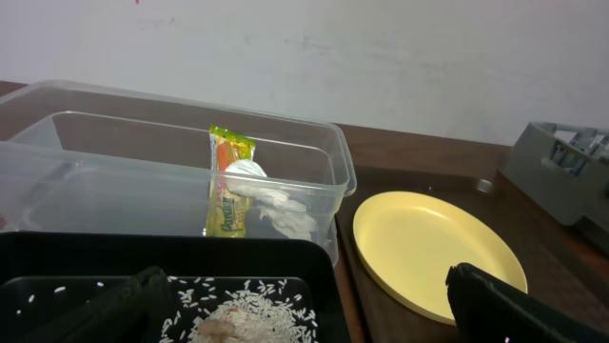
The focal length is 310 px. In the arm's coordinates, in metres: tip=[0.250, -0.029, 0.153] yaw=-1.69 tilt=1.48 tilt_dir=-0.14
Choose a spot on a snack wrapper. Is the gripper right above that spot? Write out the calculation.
Snack wrapper: pixel (233, 147)
Where the gripper would land: below the picture
Error right in the picture ≈ -0.064 m
Error up in the picture ≈ 0.242 m
Picture right, in the arm's axes = (cos(yaw), sin(yaw)) = (cos(-1.69), sin(-1.69)) = (-0.119, -0.993)
Picture up, in the arm's axes = (-sin(yaw), cos(yaw)) = (0.993, -0.119)
Move = error right × picture right + error up × picture up = -0.064 × (-0.119, -0.993) + 0.242 × (0.993, -0.119) = (0.248, 0.035) m
Goal = tip + move = (0.250, -0.029) + (0.248, 0.035) = (0.498, 0.006) m
Distance to move = √(0.248² + 0.035²) = 0.250 m
Lined up (within 0.02 m)? 0.250 ≥ 0.02, so no
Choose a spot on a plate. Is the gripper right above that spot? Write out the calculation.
Plate: pixel (420, 236)
Where the gripper would land: below the picture
Error right in the picture ≈ 0.168 m
Error up in the picture ≈ 0.209 m
Picture right, in the arm's axes = (cos(yaw), sin(yaw)) = (cos(-1.69), sin(-1.69)) = (-0.119, -0.993)
Picture up, in the arm's axes = (-sin(yaw), cos(yaw)) = (0.993, -0.119)
Move = error right × picture right + error up × picture up = 0.168 × (-0.119, -0.993) + 0.209 × (0.993, -0.119) = (0.188, -0.192) m
Goal = tip + move = (0.250, -0.029) + (0.188, -0.192) = (0.438, -0.221) m
Distance to move = √(0.188² + (-0.192)²) = 0.269 m
Lined up (within 0.02 m)? 0.269 ≥ 0.02, so no
